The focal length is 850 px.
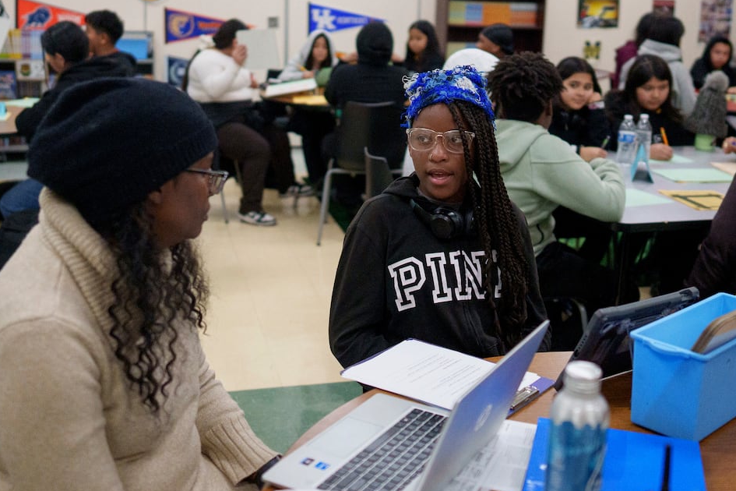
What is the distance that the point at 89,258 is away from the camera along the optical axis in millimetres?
1086

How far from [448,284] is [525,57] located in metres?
1.30

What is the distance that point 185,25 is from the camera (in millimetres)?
7186

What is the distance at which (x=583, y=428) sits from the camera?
89 cm

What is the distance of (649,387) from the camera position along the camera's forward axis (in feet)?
4.39

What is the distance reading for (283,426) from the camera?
9.29ft

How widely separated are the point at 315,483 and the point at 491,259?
2.56ft

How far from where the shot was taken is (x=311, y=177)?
250 inches

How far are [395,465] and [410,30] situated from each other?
17.5ft

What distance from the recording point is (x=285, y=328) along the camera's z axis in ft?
12.2

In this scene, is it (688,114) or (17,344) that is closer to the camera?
(17,344)

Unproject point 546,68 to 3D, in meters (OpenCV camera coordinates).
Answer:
(0.57, -0.57, 2.76)

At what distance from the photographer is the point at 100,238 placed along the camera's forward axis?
3.62 feet

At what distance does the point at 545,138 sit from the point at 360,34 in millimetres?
2501

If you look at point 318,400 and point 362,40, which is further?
point 362,40

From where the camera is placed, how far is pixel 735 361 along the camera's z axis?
4.50 ft

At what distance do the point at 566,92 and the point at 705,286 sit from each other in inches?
58.7

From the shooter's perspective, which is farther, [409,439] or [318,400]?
[318,400]

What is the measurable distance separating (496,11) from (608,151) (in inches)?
166

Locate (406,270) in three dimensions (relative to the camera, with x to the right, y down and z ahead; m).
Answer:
(0.08, 0.05, 1.76)

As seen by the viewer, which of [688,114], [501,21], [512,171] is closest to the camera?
[512,171]

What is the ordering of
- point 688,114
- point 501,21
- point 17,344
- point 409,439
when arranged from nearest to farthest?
1. point 17,344
2. point 409,439
3. point 688,114
4. point 501,21

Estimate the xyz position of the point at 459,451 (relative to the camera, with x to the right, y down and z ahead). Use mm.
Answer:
(113, 256, 1081)
